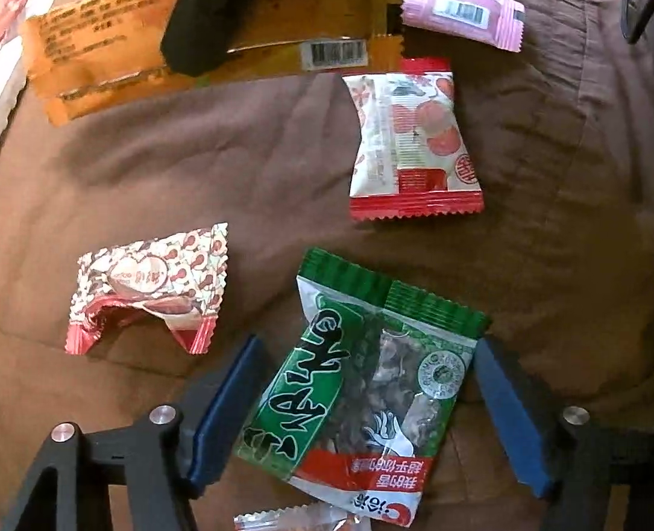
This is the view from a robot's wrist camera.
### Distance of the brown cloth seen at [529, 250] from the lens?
Maybe 4.7 inches.

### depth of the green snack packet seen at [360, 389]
Close to 4.5 inches.

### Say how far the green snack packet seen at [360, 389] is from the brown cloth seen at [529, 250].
3.0 inches

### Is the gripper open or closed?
The gripper is open.

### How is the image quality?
The image is a little soft, but the objects are easy to make out.

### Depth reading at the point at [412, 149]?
It's roughly 5.1 inches from the lens.

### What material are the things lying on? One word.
Fabric

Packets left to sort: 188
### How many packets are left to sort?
There are 188 packets left to sort.

